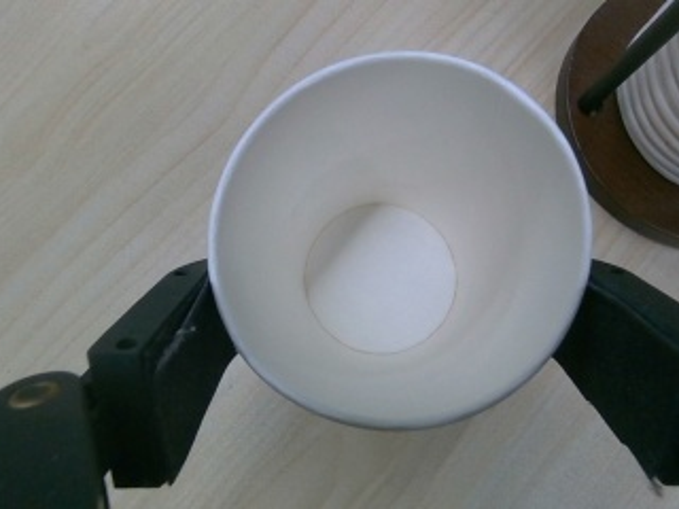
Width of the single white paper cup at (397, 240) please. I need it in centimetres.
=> Close to 6.4 centimetres.
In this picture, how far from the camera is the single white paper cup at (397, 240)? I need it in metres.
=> Its depth is about 0.137 metres.
